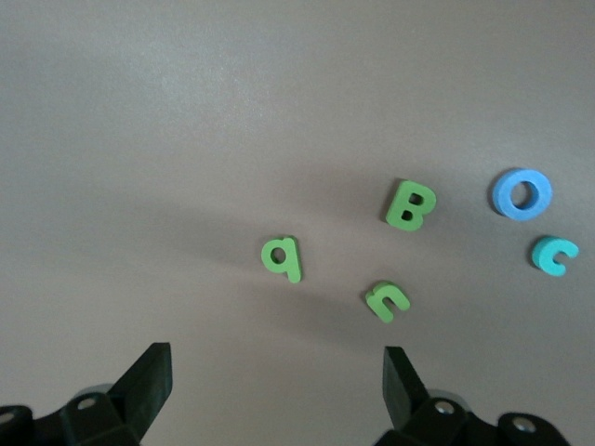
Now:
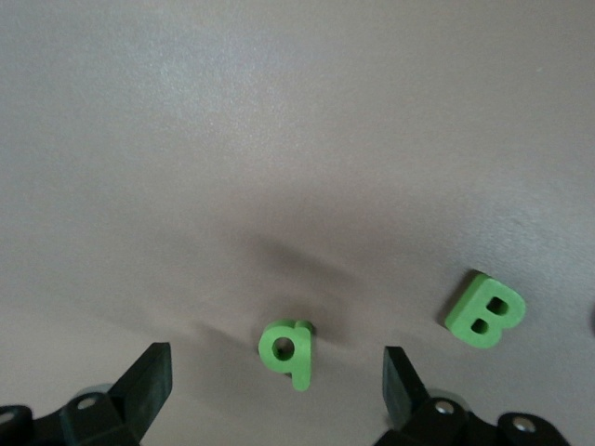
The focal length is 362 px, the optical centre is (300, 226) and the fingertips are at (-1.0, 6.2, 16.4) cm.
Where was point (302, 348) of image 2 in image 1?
[291, 253]
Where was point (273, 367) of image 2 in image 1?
[273, 269]
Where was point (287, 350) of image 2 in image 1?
[281, 256]
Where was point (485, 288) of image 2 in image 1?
[405, 188]
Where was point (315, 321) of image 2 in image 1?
[297, 234]
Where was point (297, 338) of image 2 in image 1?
[286, 246]
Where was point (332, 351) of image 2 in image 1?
[312, 253]
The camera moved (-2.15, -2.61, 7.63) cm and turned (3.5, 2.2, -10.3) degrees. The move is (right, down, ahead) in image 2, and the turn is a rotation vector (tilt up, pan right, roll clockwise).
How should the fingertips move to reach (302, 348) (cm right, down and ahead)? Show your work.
Match in image 1: (291, 253)
Lens distortion: small
Without the rotation = (291, 253) rotated by (-3.5, -2.2, 10.3) degrees = (270, 272)
Parallax in y = 272 − 348 = -76 px
Pixels from centre = 272 − 226 = 46 px
Depth = (focal length × move down − pixels from centre × move ahead) / parallax = (362 × (-2.61) − 46 × 7.63) / (-76) = (-944.82 − 350.98) / (-76) = -1295.8 / (-76) = 17.1 cm
Right of the camera = (x − centre x) × depth / focal length = (302 − 300) × 17.1 / 362 = 0.1 cm
Down from the camera = (y − centre y) × depth / focal length = (348 − 226) × 17.1 / 362 = 5.8 cm
Offset = (right, down, depth) − fingertips = (0.1, 5.8, 17.1) − (-1.0, 6.2, 16.4) = (1.1, -0.4, 0.7) cm
Between the fingers? maybe
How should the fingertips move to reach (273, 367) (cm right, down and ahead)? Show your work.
Match in image 1: (273, 269)
Lens distortion: small
Without the rotation = (273, 269) rotated by (-3.5, -2.2, 10.3) degrees = (249, 285)
Parallax in y = 285 − 367 = -82 px
Pixels from centre = 285 − 226 = 59 px
Depth = (focal length × move down − pixels from centre × move ahead) / parallax = (362 × (-2.61) − 59 × 7.63) / (-82) = (-944.82 − 450.17) / (-82) = -1394.99 / (-82) = 17.0 cm
Right of the camera = (x − centre x) × depth / focal length = (273 − 300) × 17.0 / 362 = -1.3 cm
Down from the camera = (y − centre y) × depth / focal length = (367 − 226) × 17.0 / 362 = 6.6 cm
Offset = (right, down, depth) − fingertips = (-1.3, 6.6, 17.0) − (-1.0, 6.2, 16.4) = (-0.3, 0.4, 0.6) cm
Between the fingers? maybe
